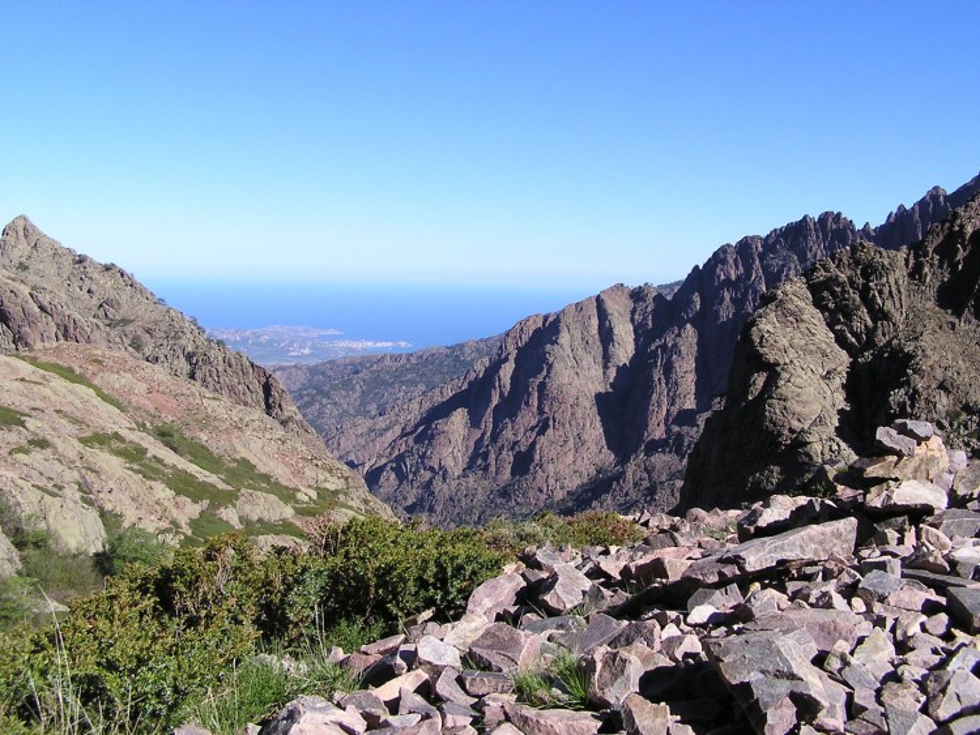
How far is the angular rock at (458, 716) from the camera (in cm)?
711.7
